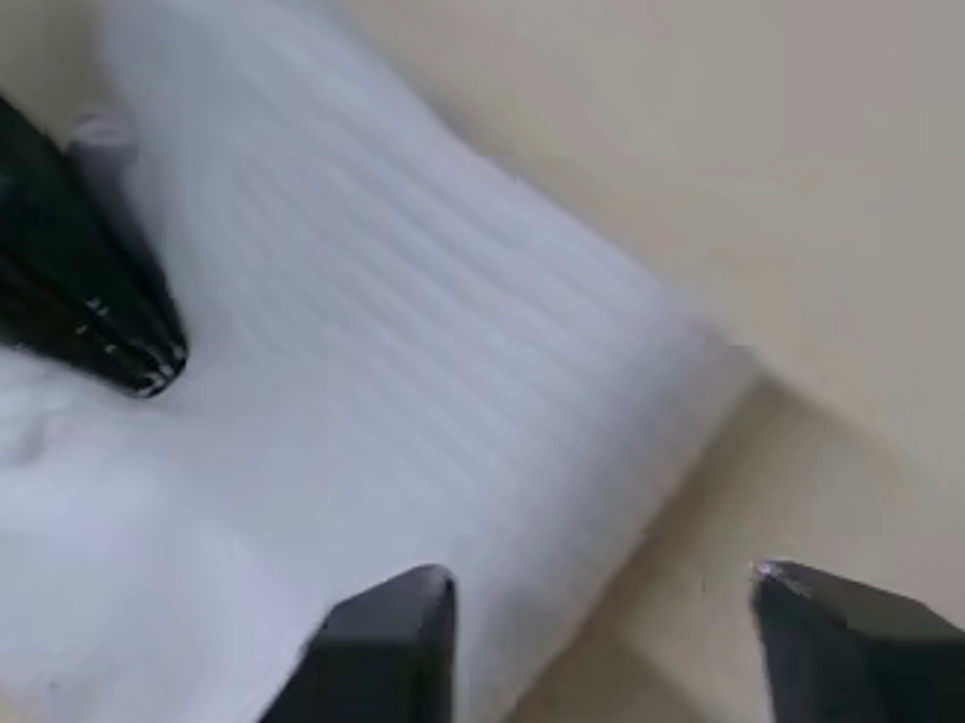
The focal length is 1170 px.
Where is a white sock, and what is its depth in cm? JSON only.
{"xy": [441, 376], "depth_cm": 13.6}
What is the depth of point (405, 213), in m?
0.145
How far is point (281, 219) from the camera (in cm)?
15.7
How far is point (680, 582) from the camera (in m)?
0.127
